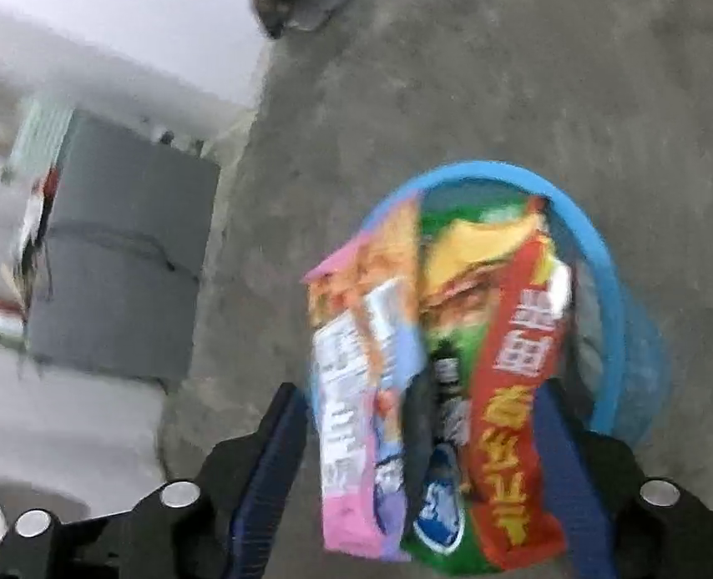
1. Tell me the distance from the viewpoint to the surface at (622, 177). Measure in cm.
48.2 cm.
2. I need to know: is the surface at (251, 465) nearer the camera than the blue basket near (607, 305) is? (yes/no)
Yes.
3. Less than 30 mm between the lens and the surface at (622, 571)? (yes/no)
No.
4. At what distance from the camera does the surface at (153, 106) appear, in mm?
1179 mm.
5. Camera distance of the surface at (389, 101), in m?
0.833 m.
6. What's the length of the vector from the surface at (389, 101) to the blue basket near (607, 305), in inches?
25.6 in.
